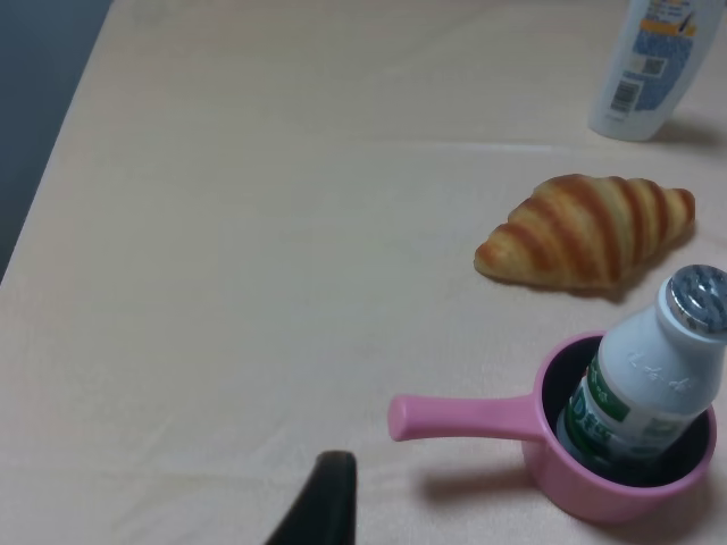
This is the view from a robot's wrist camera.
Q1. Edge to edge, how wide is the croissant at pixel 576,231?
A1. Looks like 0.07 m.

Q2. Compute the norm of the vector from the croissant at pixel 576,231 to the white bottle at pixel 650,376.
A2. Roughly 0.14 m.

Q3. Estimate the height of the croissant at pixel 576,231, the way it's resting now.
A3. I'd say 0.05 m.

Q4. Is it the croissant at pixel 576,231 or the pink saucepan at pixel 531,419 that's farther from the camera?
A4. The croissant, I'd say.

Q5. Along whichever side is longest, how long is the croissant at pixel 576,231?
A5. It measures roughly 0.11 m.

